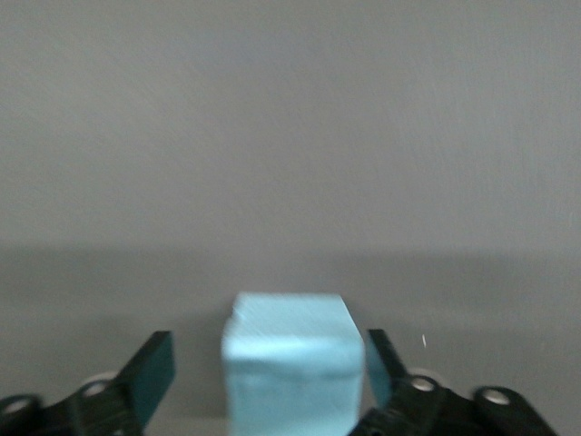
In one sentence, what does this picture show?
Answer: It shows a pale blue block between the black fingers of a gripper, against a plain grey background.
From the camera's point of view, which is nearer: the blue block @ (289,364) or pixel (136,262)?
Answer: the blue block @ (289,364)
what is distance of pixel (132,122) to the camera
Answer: 19.5cm
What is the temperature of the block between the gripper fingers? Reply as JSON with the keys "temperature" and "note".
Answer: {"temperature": null, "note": "The photo can't show how warm or cold the block is."}
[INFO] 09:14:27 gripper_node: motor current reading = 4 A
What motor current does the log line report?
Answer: The log line reports a motor current of 4 A.
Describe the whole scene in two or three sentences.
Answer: A light blue block sits between two black gripper fingers at the bottom of the view. The rest of the picture is a plain grey surface, with a darker band across its lower part. The image is slightly blurry, and light reflects off the front of the block.
